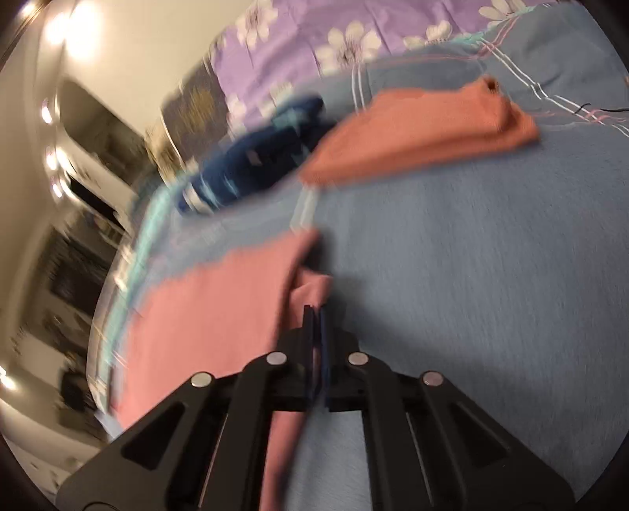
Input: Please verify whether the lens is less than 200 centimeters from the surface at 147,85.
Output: Yes
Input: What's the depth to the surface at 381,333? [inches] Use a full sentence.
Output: The surface at 381,333 appears at a camera distance of 4.3 inches.
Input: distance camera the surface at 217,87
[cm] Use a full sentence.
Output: Relative to the camera, the surface at 217,87 sits at a depth of 86.6 centimeters.
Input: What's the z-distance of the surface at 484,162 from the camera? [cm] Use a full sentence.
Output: The z-distance from the camera to the surface at 484,162 is 11.7 centimeters.
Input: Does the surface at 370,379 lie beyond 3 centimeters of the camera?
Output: Yes
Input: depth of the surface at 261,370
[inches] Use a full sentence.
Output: The depth of the surface at 261,370 is 2.8 inches.
